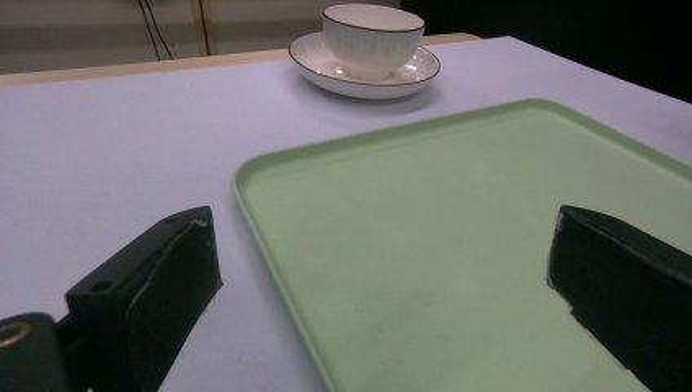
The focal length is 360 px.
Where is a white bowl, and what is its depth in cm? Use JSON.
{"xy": [372, 33], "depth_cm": 35.9}
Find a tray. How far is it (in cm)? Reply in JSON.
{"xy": [402, 214], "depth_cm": 25.6}
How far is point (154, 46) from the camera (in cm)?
132.5
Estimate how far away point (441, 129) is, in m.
0.35
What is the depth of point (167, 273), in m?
0.07
